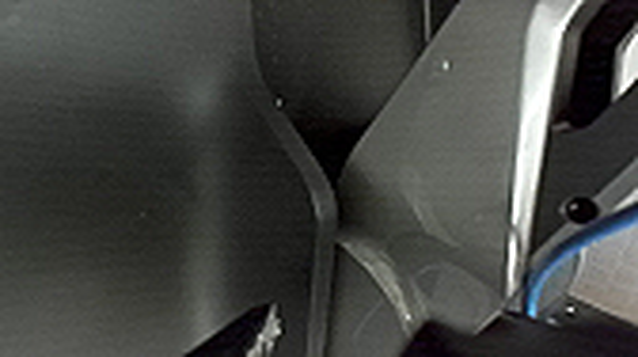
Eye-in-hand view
nearer the camera, the surface at <17, 271> or the surface at <214, 51>: The surface at <17, 271>.
depth at the surface at <157, 191>: 5.0 inches.
lens-to-surface at <89, 275> distance: 4.6 inches.
